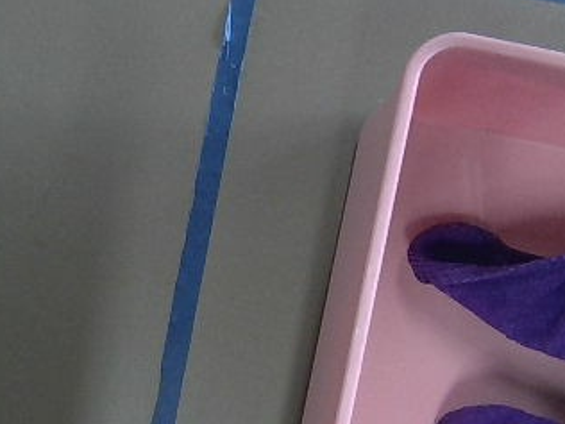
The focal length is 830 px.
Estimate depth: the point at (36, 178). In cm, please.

around 31.9 cm

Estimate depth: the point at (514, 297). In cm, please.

around 30.9 cm

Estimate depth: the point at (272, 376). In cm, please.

around 33.1 cm

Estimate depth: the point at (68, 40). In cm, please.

around 32.0 cm

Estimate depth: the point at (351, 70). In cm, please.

around 33.2 cm

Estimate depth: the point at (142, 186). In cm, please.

around 32.4 cm

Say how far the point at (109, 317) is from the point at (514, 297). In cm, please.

around 15.1 cm

